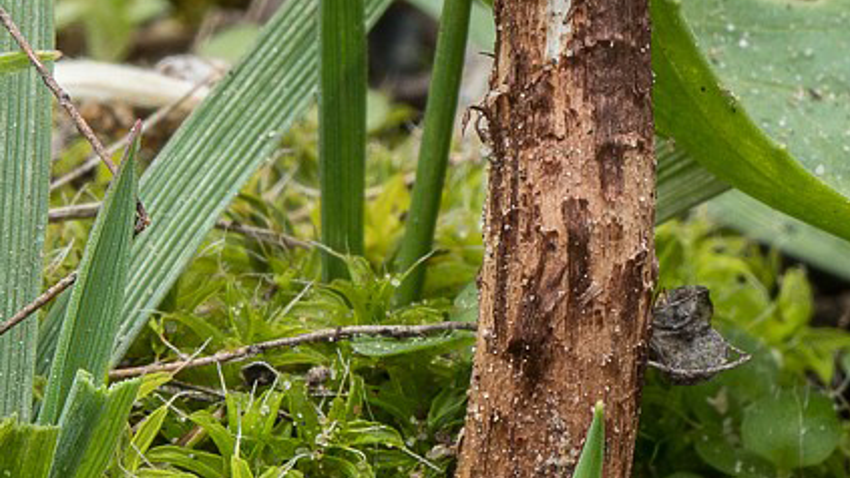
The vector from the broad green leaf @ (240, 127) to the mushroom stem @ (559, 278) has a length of 0.014 m.
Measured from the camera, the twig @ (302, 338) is 0.082 m away.
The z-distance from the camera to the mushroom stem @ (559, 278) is 0.077 m.
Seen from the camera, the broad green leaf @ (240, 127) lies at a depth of 0.085 m.
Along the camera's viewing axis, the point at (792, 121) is 0.086 m out.
